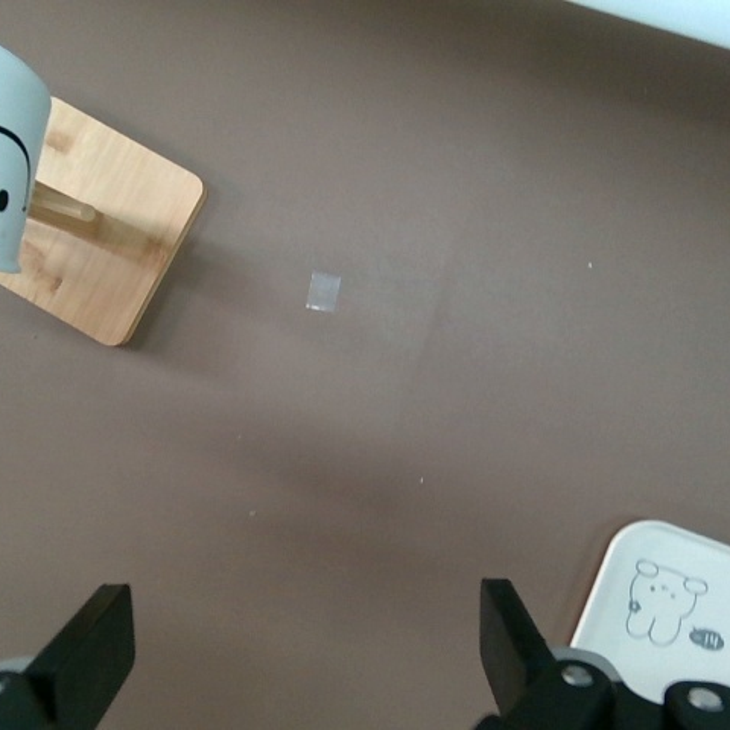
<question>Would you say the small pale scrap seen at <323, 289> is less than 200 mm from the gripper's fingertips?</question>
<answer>No</answer>
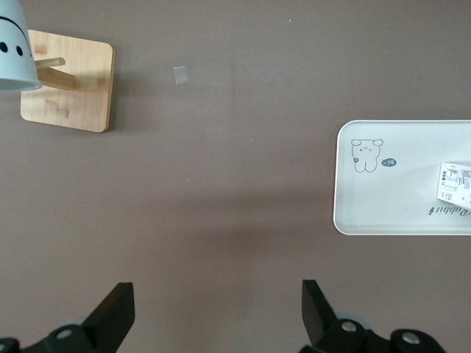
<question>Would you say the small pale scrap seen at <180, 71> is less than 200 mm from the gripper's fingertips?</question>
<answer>No</answer>
